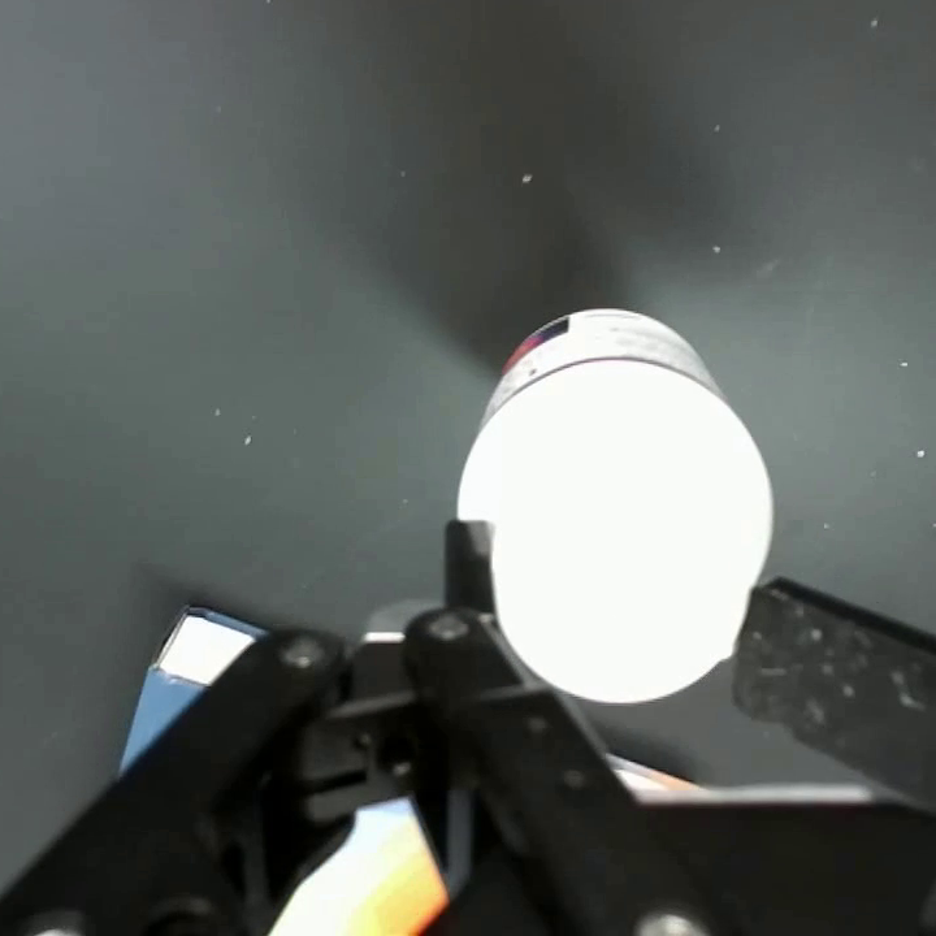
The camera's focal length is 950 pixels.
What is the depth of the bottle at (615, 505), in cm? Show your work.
Physical size: about 4.7 cm
Opposite edges: (493, 552), (758, 451)
Size in pixels = sqrt((758 - 493)^2 + (552 - 451)^2) = 284 px
Depth = focal length * physical size / size in pixels = 950 * 4.7 / 284 = 15.7 cm
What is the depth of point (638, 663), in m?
0.159
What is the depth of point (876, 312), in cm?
29.4
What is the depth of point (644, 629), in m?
0.158
